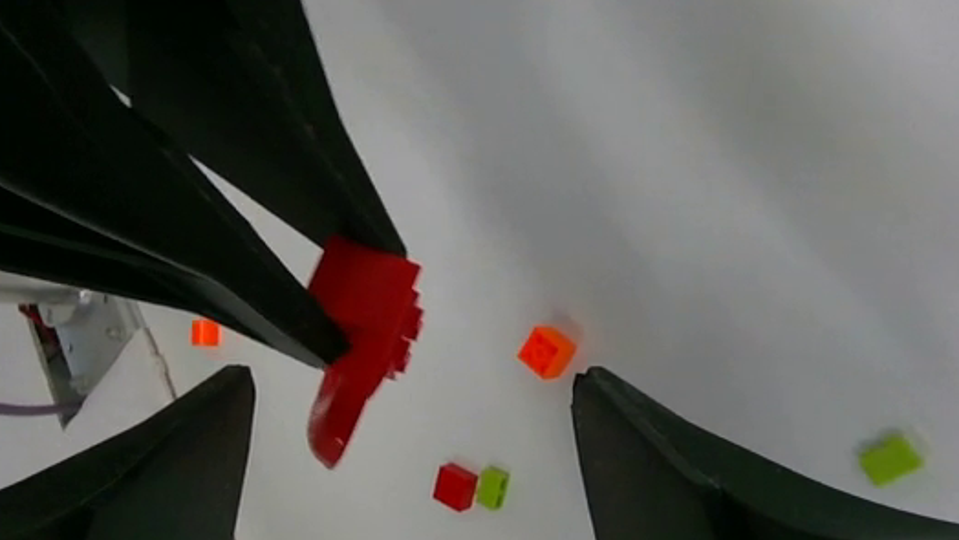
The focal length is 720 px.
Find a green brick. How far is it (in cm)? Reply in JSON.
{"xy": [890, 460], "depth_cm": 22.7}
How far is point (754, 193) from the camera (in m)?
0.259
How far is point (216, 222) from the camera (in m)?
0.106
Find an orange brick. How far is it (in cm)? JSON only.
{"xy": [548, 352], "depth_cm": 29.3}
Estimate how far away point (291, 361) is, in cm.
40.2
